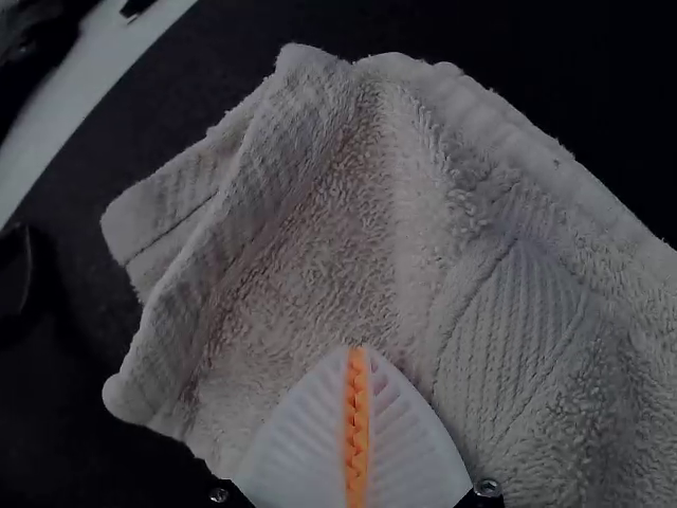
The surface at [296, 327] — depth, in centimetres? roughly 13.8 cm
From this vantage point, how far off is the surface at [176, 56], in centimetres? roughly 33.3 cm
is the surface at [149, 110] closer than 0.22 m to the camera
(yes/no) no
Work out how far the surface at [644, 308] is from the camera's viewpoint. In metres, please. roughly 0.104 m
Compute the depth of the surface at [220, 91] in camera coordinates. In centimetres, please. roughly 27.2 cm
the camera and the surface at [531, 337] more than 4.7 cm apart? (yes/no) yes
